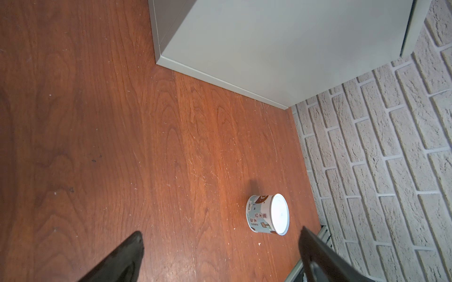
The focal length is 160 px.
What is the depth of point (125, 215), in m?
0.20
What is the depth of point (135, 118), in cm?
23.2
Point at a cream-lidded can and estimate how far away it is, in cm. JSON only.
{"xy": [267, 209], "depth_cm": 31.4}
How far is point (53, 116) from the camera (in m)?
0.17
